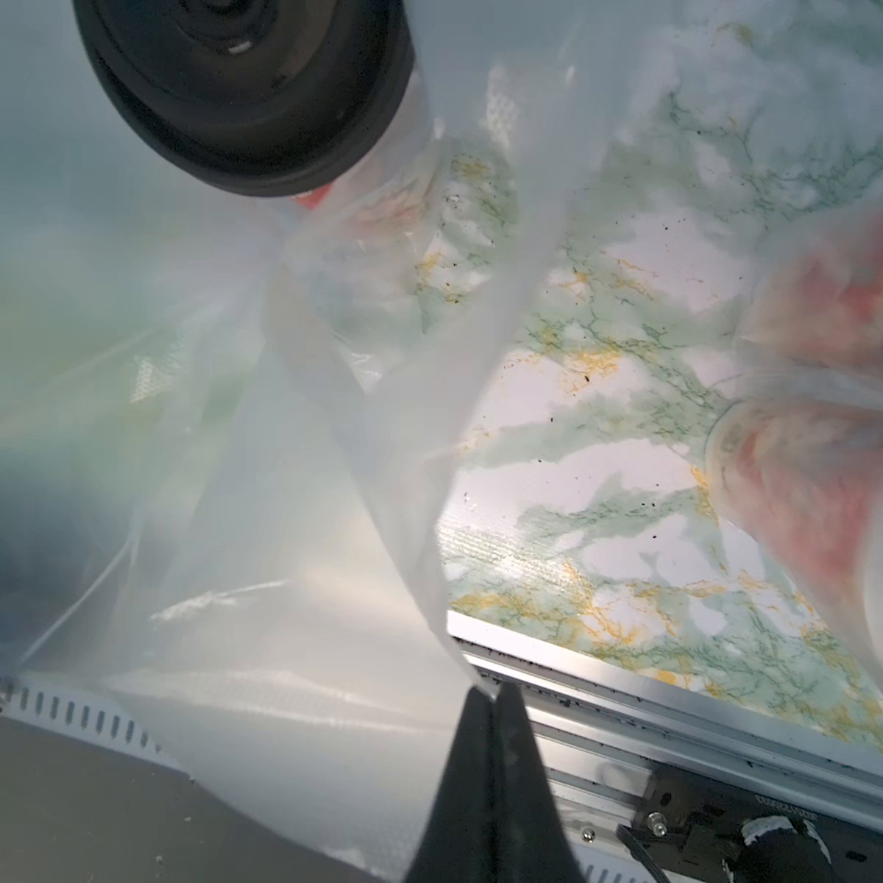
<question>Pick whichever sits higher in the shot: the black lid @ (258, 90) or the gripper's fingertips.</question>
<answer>The black lid @ (258, 90)</answer>
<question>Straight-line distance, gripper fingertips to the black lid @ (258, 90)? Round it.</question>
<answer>About 14 centimeters</answer>
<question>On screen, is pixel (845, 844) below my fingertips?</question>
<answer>Yes</answer>
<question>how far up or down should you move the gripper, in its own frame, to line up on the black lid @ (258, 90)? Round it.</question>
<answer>10 centimeters up</answer>
